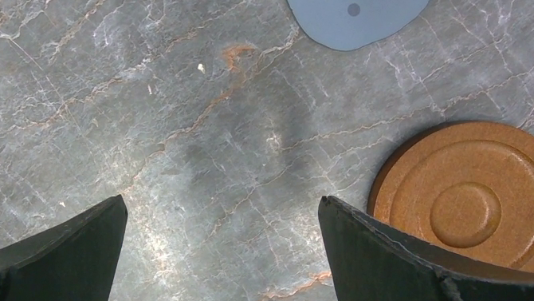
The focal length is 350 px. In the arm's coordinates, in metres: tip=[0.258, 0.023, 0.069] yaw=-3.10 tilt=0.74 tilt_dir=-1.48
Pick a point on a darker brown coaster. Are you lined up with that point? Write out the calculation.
Darker brown coaster: pixel (469, 186)
Spot straight below the gripper: (227, 176)
Offset right in the picture ≈ 0.141 m
Offset up in the picture ≈ -0.004 m
Picture right, in the arm's axes = (cos(yaw), sin(yaw)) = (cos(-3.10), sin(-3.10)) = (-0.999, -0.042)
Picture up, in the arm's axes = (-sin(yaw), cos(yaw)) = (0.042, -0.999)
Move = offset right · picture right + offset up · picture up = 0.141 · (-0.999, -0.042) + (-0.004) · (0.042, -0.999) = (-0.141, -0.002) m
Goal = tip + move = (0.258, 0.023) + (-0.141, -0.002) = (0.117, 0.021) m
Length of the move = √((-0.141)² + (-0.002)²) = 0.141 m
Lined up (within 0.02 m)? 0.141 ≥ 0.02, so no
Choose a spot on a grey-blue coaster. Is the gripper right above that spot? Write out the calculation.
Grey-blue coaster: pixel (354, 6)
Spot straight below the gripper: (227, 176)
Offset right in the picture ≈ 0.071 m
Offset up in the picture ≈ 0.096 m
Picture right, in the arm's axes = (cos(yaw), sin(yaw)) = (cos(-3.10), sin(-3.10)) = (-0.999, -0.042)
Picture up, in the arm's axes = (-sin(yaw), cos(yaw)) = (0.042, -0.999)
Move = offset right · picture right + offset up · picture up = 0.071 · (-0.999, -0.042) + 0.096 · (0.042, -0.999) = (-0.067, -0.099) m
Goal = tip + move = (0.258, 0.023) + (-0.067, -0.099) = (0.191, -0.076) m
Length of the move = √((-0.067)² + (-0.099)²) = 0.120 m
Lined up (within 0.02 m)? 0.120 ≥ 0.02, so no
